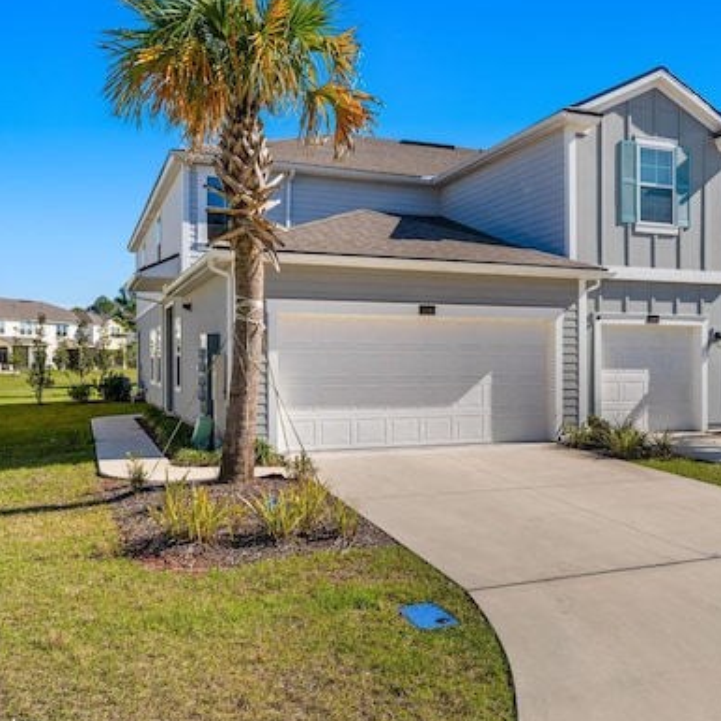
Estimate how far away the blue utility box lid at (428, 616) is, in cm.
462.7
